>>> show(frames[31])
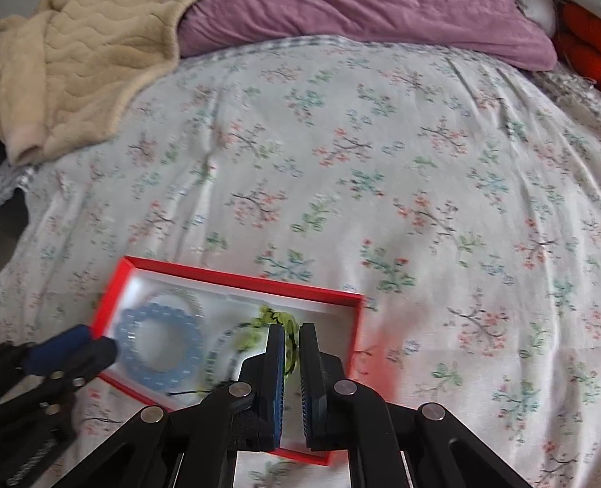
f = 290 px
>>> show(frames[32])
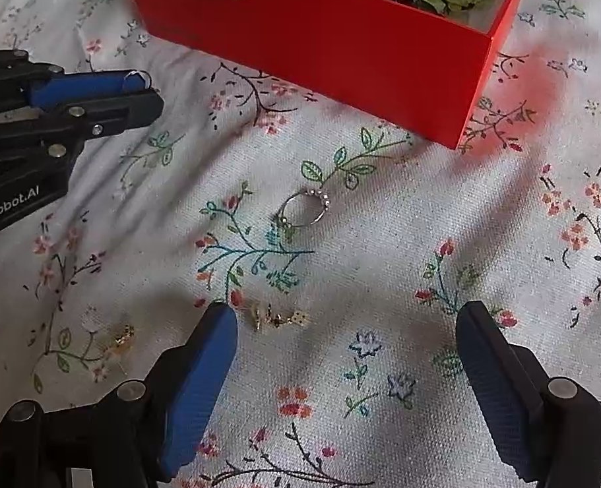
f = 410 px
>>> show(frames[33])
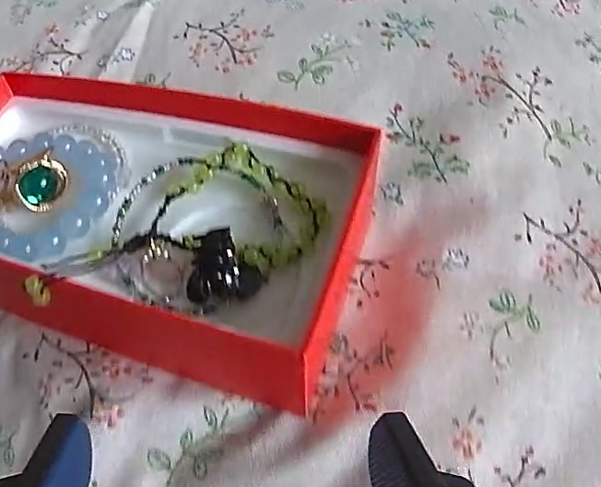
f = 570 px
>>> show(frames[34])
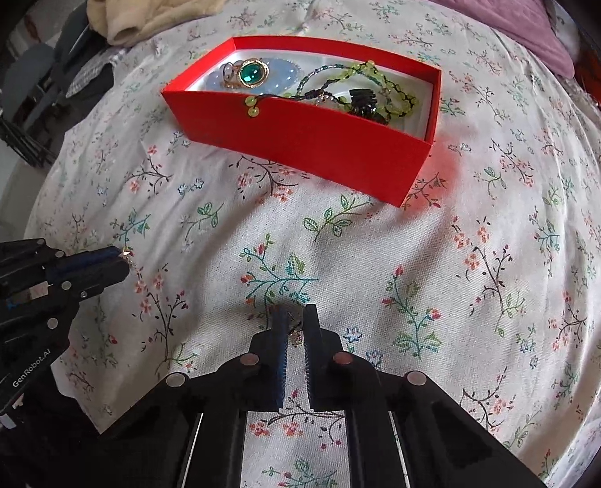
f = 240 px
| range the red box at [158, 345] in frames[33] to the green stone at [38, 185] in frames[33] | 8.6 cm. |
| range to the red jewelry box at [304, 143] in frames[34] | 13.0 cm. |
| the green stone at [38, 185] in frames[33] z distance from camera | 21.1 cm. |
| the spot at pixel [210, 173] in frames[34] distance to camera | 16.5 cm. |
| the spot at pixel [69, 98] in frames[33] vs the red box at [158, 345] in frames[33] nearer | The red box at [158, 345] in frames[33]. |
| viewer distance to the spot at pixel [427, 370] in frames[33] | 20.3 cm. |
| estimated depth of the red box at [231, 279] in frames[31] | 17.4 cm. |
